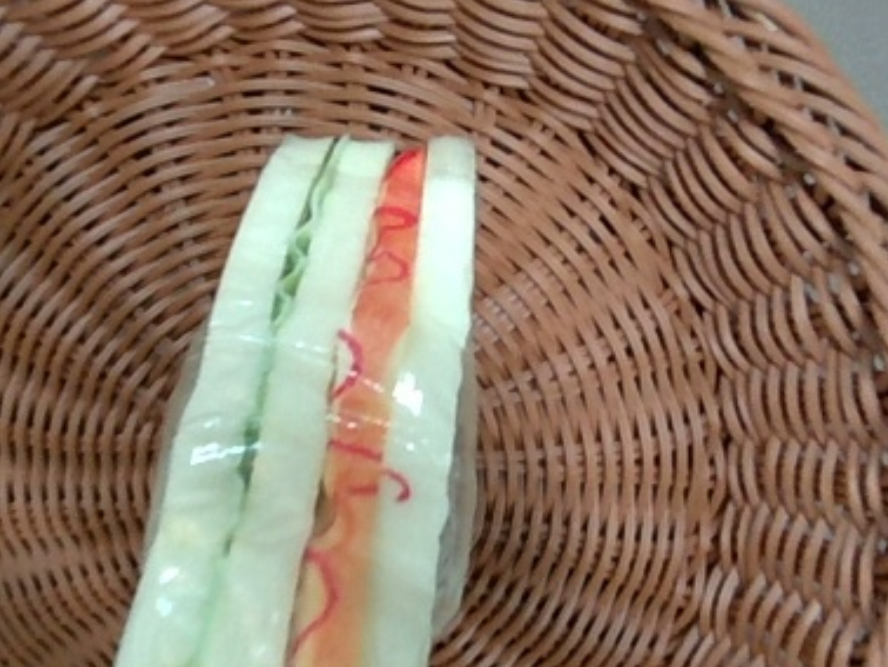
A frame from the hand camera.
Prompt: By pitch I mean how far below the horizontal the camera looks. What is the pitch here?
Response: 83 deg

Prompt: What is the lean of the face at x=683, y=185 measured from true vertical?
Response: 24 deg

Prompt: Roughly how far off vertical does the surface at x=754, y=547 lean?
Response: 27 deg

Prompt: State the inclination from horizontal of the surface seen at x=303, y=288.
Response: 45 deg

